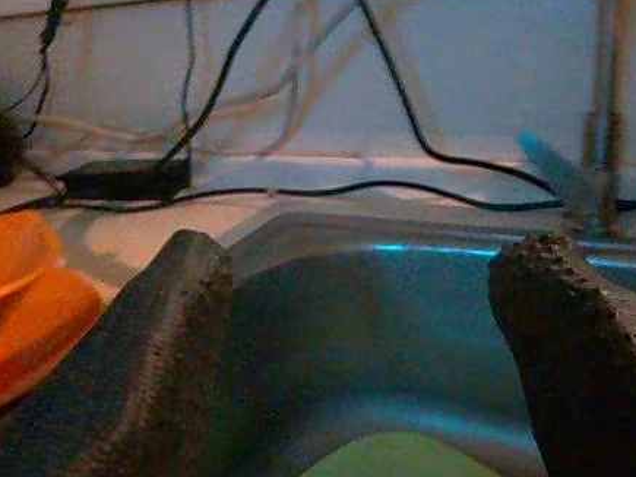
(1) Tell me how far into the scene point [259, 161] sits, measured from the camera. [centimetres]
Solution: 60.0cm
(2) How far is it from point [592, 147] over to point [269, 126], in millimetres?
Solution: 302mm
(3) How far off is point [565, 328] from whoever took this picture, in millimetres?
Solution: 80mm
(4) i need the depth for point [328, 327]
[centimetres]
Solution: 47.2cm
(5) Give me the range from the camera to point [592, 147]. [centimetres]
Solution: 41.6cm
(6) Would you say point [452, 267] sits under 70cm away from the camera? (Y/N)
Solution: Y
